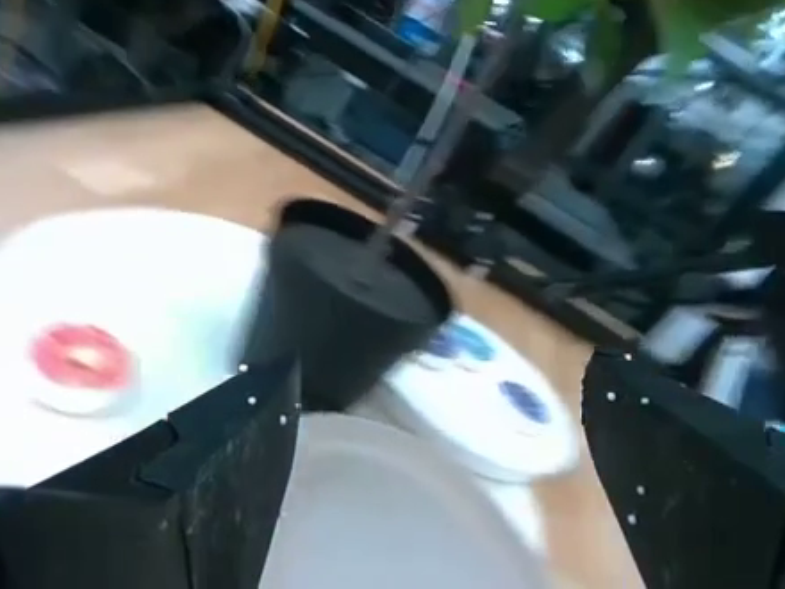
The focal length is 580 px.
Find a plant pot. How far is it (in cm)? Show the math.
Pixel: (352, 322)
Endpoints: (265, 262), (400, 356)
Size in the image = √((400 − 265)² + (356 − 262)²) = 165 px
Real size ≈ 8.7 cm
Distance = focal length × real size / size in the image = 580 × 8.7 / 165 = 30.6 cm
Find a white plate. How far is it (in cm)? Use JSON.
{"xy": [391, 523], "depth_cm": 30.8}
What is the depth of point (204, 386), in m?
0.33
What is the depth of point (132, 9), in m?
1.99
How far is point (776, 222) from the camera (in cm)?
30.8
